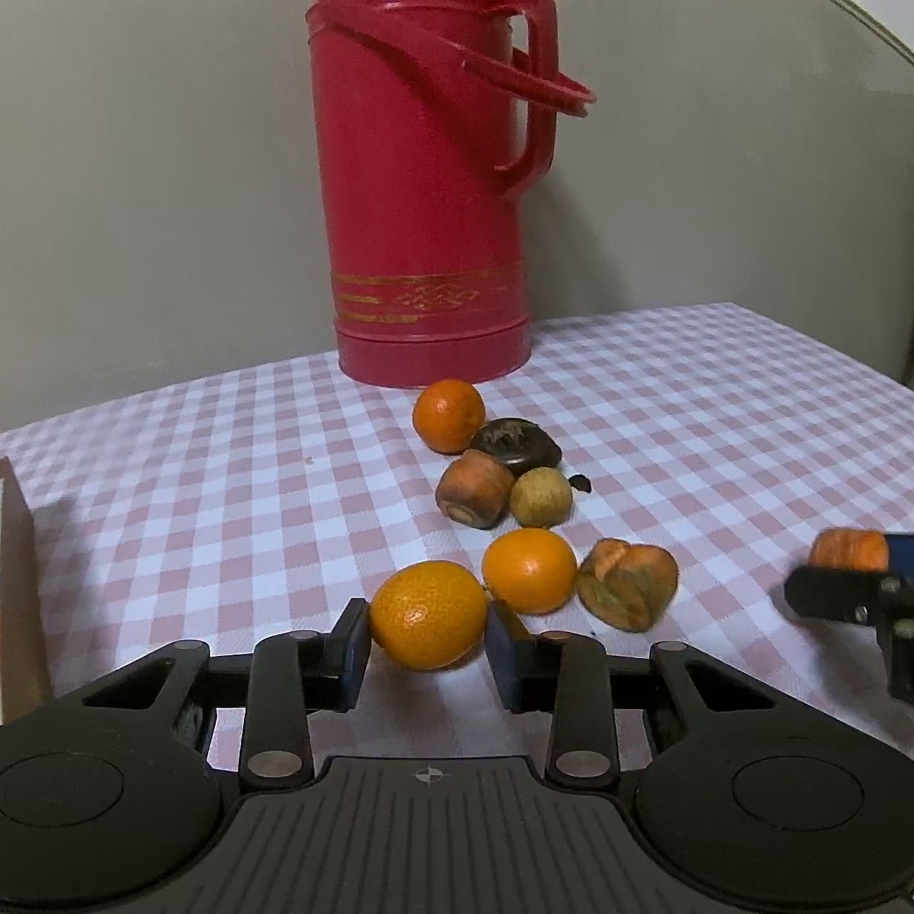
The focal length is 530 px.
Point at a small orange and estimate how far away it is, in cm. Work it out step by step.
Location: (447, 417)
Edges: (426, 444), (469, 384)
Size in the image = √((469 - 426)² + (444 - 384)²) = 74 px
Real size ≈ 3.9 cm
Depth = focal length × real size / size in the image = 530 × 3.9 / 74 = 27.9 cm
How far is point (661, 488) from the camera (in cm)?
24.5
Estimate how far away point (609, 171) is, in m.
0.448
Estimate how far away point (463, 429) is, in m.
0.269
